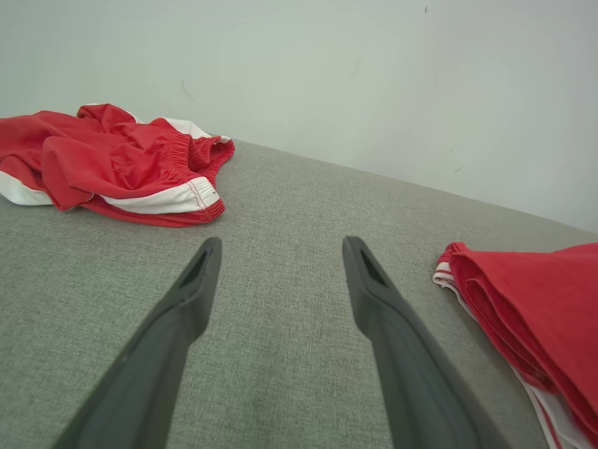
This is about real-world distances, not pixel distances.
| spatial distance the spot at pixel x=92, y=211 to the spot at pixel x=86, y=188 | 44 mm. |
| the spot at pixel x=516, y=19 camera depth | 498 mm. |
| nearest pick (the spot at pixel x=183, y=216, the spot at pixel x=410, y=171) | The spot at pixel x=183, y=216. |
| closest to lens, the spot at pixel x=86, y=188 or the spot at pixel x=403, y=82 | The spot at pixel x=86, y=188. |
| the spot at pixel x=32, y=158 distance from lens | 235 mm. |
| 3D distance between the spot at pixel x=410, y=171 and the spot at pixel x=32, y=158 | 608 mm. |
| the spot at pixel x=92, y=211 camera distance | 234 mm. |
